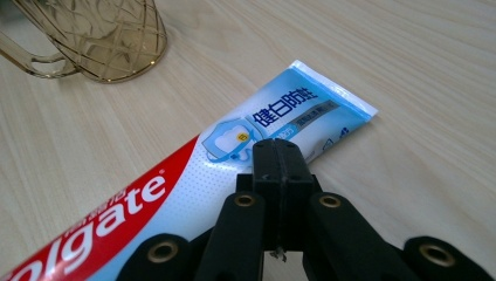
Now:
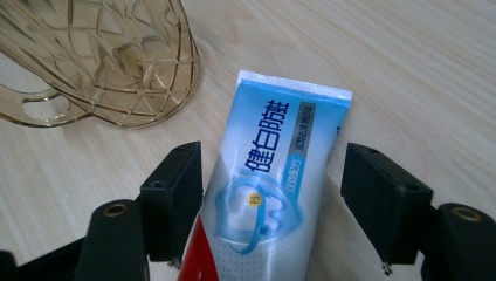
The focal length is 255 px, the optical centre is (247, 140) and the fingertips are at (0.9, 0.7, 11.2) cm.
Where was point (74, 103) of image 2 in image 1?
[66, 56]
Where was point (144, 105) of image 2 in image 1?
[119, 61]
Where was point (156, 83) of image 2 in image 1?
[127, 42]
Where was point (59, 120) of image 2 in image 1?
[56, 73]
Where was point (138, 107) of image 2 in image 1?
[115, 61]
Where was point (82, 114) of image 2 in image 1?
[72, 69]
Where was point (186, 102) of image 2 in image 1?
[153, 66]
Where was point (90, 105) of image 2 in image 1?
[78, 55]
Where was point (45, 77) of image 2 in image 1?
[45, 28]
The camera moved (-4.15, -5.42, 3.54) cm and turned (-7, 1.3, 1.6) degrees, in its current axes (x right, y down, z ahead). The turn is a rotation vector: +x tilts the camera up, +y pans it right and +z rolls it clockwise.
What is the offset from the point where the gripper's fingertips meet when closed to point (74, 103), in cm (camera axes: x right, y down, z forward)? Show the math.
In image 1: (66, 56)
Lens distortion: small
Corrected for the turn = (66, 56) rotated by (7, -1.3, -1.6) degrees = (45, 24)
Shift in y = 24 - 103 = -79 px
Pixels from centre = 24 - 140 = -116 px
Depth = (focal length × move down - pixels from centre × move ahead) / shift = (255 × (-5.42) - (-116) × 3.54) / (-79) = (-1382.1 - (-410.64)) / (-79) = -971.46 / (-79) = 12.3 cm
Right of the camera = (x - centre x) × depth / focal length = (74 - 247) × 12.3 / 255 = -8.3 cm
Down from the camera = (y - centre y) × depth / focal length = (103 - 140) × 12.3 / 255 = -1.8 cm
Offset = (right, down, depth) - fingertips = (-8.3, -1.8, 12.3) - (0.9, 0.7, 11.2) = (-9.2, -2.5, 1.1) cm
Would closing now pinch that exact spot? no
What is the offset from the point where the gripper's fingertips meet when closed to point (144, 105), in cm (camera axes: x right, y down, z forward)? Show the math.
In image 1: (119, 61)
Lens distortion: small
Corrected for the turn = (119, 61) rotated by (7, -1.3, -1.6) degrees = (103, 28)
Shift in y = 28 - 105 = -77 px
Pixels from centre = 28 - 140 = -112 px
Depth = (focal length × move down - pixels from centre × move ahead) / shift = (255 × (-5.42) - (-112) × 3.54) / (-77) = (-1382.1 - (-396.48)) / (-77) = -985.62 / (-77) = 12.8 cm
Right of the camera = (x - centre x) × depth / focal length = (144 - 247) × 12.8 / 255 = -5.2 cm
Down from the camera = (y - centre y) × depth / focal length = (105 - 140) × 12.8 / 255 = -1.8 cm
Offset = (right, down, depth) - fingertips = (-5.2, -1.8, 12.8) - (0.9, 0.7, 11.2) = (-6.1, -2.5, 1.6) cm
Would closing now pinch that exact spot? no
